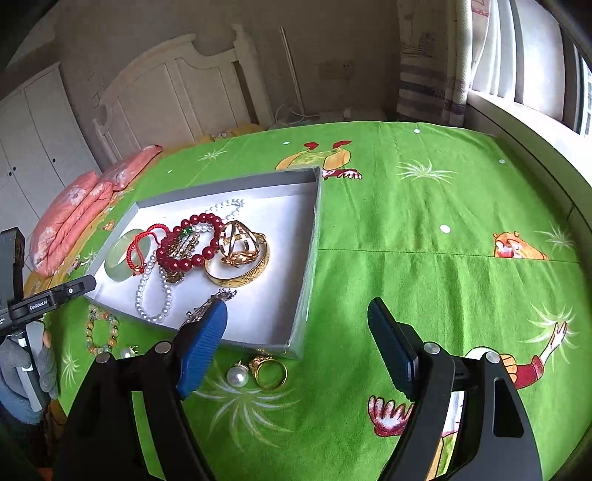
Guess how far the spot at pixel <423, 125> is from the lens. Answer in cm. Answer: About 31.6 centimeters
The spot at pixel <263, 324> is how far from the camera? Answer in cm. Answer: About 15.0 centimeters
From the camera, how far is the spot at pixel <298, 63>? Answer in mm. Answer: About 779 millimeters
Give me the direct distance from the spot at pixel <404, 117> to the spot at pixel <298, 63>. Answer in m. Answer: About 0.549 meters
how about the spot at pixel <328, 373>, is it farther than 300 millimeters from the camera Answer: No
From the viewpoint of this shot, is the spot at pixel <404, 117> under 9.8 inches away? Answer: No
